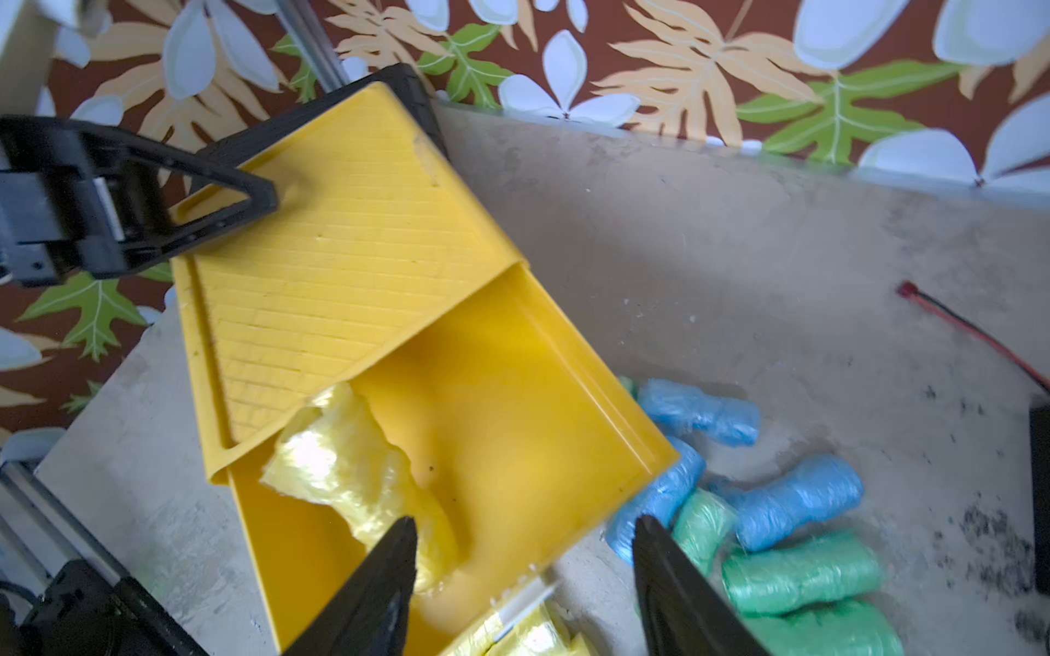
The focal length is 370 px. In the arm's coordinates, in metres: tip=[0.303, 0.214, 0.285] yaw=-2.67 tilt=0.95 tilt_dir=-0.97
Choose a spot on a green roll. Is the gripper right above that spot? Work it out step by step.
Green roll: pixel (826, 570)
Going straight down, the gripper lands at: (562, 532)
Offset right in the picture ≈ 0.183 m
Offset up in the picture ≈ -0.022 m
Picture right, in the arm's axes = (cos(yaw), sin(yaw)) = (cos(-2.67), sin(-2.67)) = (-0.891, -0.454)
Picture up, in the arm's axes = (-sin(yaw), cos(yaw)) = (0.454, -0.891)
Move = offset right × picture right + offset up × picture up = 0.183 × (-0.891, -0.454) + (-0.022) × (0.454, -0.891) = (-0.173, -0.063) m
New position = tip + move = (0.303, 0.214) + (-0.173, -0.063) = (0.130, 0.151) m
Length of the move = √((-0.173)² + (-0.063)²) = 0.184 m
Lined up (within 0.02 m)? 0.184 ≥ 0.02, so no
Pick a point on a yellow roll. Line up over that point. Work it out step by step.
Yellow roll: pixel (337, 466)
Going straight down, the gripper lands at: (562, 532)
Offset right in the picture ≈ -0.085 m
Offset up in the picture ≈ 0.023 m
Picture right, in the arm's axes = (cos(yaw), sin(yaw)) = (cos(-2.67), sin(-2.67)) = (-0.891, -0.454)
Picture up, in the arm's axes = (-sin(yaw), cos(yaw)) = (0.454, -0.891)
Move = offset right × picture right + offset up × picture up = -0.085 × (-0.891, -0.454) + 0.023 × (0.454, -0.891) = (0.086, 0.018) m
New position = tip + move = (0.303, 0.214) + (0.086, 0.018) = (0.389, 0.232) m
Length of the move = √(0.086² + 0.018²) = 0.088 m
Already lined up (within 0.02 m)? 0.088 ≥ 0.02, so no
